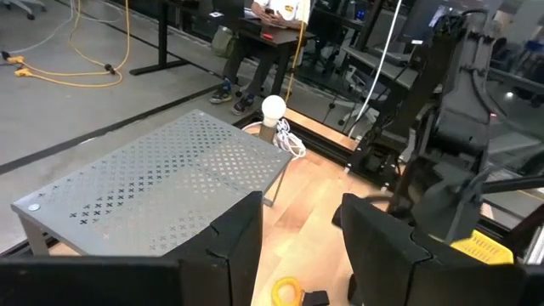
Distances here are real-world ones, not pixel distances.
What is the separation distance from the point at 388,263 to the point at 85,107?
2.77m

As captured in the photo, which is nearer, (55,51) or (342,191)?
(342,191)

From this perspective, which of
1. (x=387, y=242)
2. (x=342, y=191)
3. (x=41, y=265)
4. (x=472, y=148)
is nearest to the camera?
(x=41, y=265)

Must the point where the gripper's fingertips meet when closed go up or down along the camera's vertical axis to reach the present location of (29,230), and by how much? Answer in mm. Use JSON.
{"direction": "down", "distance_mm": 68}

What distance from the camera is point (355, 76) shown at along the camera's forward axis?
3074 millimetres

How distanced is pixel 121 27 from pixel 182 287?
486.5 cm

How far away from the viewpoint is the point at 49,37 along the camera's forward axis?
3097 millimetres

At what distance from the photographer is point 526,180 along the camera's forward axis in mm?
575

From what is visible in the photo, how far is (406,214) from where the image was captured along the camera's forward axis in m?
0.35

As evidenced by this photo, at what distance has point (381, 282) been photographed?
0.07 metres

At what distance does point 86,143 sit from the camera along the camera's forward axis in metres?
1.98

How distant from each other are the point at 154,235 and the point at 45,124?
2310 millimetres

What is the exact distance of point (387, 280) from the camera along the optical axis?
7.1cm

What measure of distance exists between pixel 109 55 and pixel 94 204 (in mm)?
3478

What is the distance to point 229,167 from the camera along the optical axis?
0.44m

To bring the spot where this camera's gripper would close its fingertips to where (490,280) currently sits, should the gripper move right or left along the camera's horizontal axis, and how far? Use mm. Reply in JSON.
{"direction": "right", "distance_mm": 22}

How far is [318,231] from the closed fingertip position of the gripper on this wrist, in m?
0.51

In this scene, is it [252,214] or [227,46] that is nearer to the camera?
[252,214]

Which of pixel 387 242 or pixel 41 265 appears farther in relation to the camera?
pixel 387 242

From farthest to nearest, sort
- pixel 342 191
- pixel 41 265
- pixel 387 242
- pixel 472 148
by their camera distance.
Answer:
1. pixel 342 191
2. pixel 472 148
3. pixel 387 242
4. pixel 41 265

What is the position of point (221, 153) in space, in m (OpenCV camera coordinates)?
(-0.087, -0.010, 0.461)

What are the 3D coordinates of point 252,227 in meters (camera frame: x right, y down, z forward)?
(-0.006, 0.020, 0.080)

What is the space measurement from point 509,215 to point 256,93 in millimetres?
2376

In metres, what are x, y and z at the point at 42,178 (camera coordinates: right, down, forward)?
(-1.397, 0.118, 1.644)

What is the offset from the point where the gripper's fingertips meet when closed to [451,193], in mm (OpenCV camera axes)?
(187, 19, 194)

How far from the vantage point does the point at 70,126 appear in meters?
2.06

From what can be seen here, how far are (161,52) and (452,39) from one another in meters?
3.17
